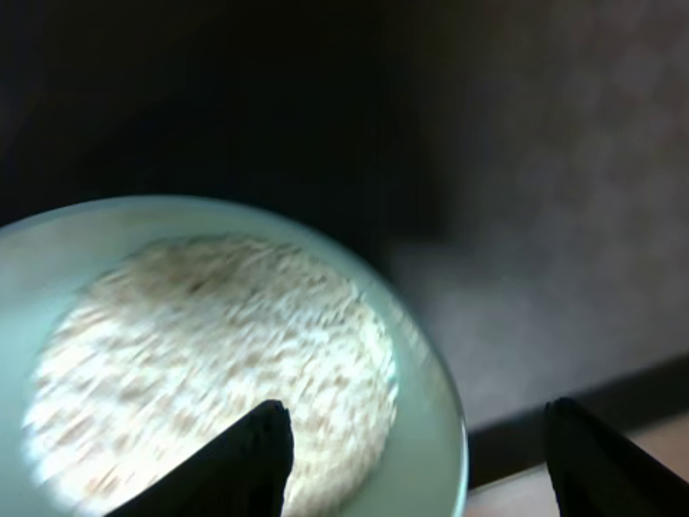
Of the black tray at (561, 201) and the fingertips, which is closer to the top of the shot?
the black tray at (561, 201)

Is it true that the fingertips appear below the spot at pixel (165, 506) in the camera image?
no

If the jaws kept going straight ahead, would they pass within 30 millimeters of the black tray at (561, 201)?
no

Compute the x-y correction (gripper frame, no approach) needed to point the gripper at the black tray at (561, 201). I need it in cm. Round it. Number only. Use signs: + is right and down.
4, -3

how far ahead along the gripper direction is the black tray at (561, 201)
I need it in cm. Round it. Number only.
6

